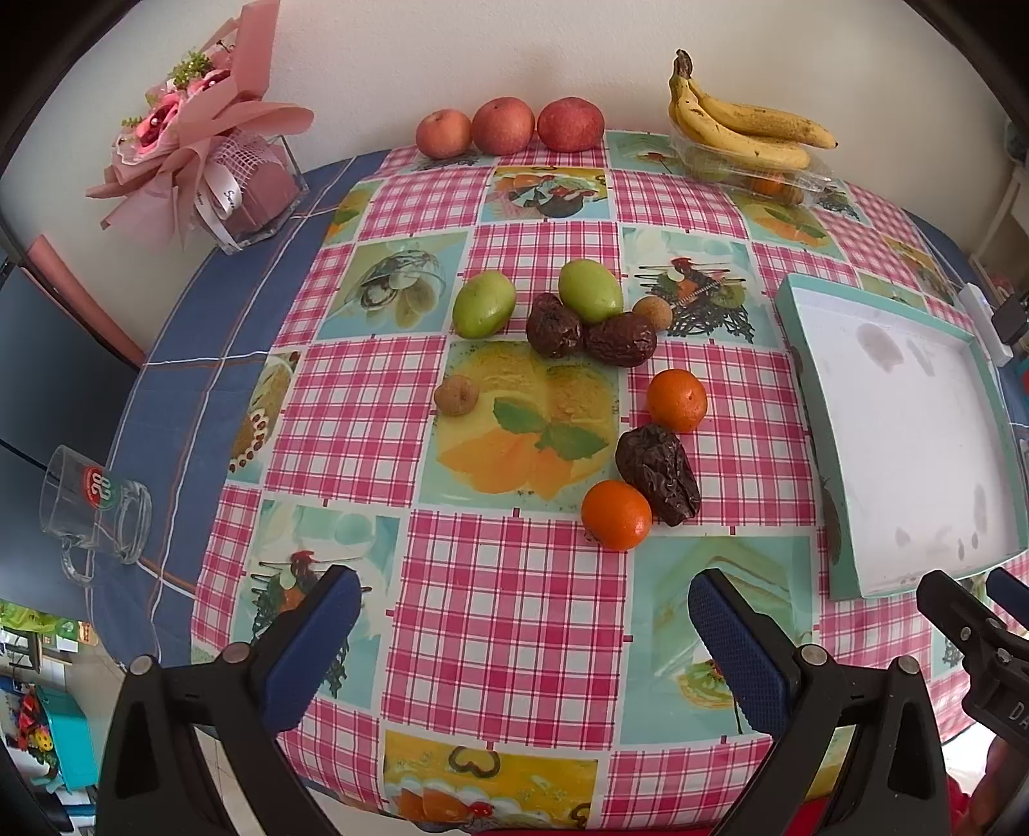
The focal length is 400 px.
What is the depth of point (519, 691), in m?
0.171
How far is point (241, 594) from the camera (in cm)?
20.2
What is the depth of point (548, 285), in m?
0.269
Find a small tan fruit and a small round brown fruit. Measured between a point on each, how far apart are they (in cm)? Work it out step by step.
Small tan fruit: at (655, 308), depth: about 22.6 cm
Small round brown fruit: at (455, 396), depth: about 22.7 cm
Offset in the image plane: about 13.5 cm
Depth offset = 22.7 - 22.6 = 0.1 cm
Straight-line distance = sqrt(offset in the image plane^2 + depth offset^2) = sqrt(13.5^2 + 0.1^2) = 13.5 cm
